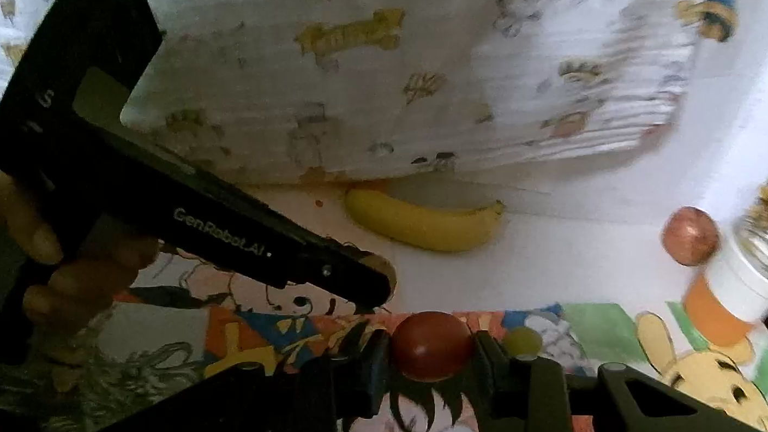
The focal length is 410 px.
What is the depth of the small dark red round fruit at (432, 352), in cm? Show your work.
True span ≈ 2.5 cm
Edge pixels: (432, 311), (432, 381)
Span in the image = 381 − 311 = 70 px
Depth = focal length × true span / span in the image = 410 × 2.5 / 70 = 14.6 cm
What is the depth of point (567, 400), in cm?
7.4
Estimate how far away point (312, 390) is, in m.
0.077
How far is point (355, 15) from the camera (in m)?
0.230
